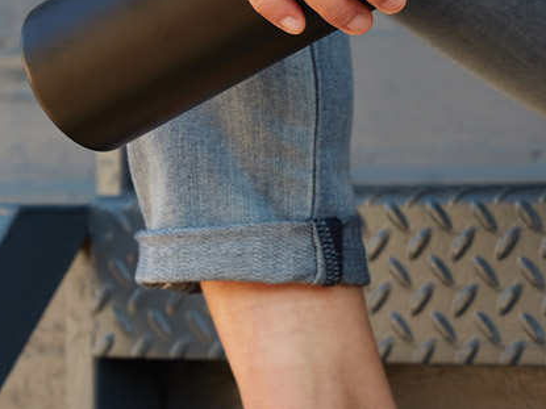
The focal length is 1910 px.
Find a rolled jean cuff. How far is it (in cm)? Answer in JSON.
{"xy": [254, 255], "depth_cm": 97.9}
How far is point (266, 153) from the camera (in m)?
0.99
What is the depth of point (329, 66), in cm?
101.7
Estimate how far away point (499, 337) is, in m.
1.13
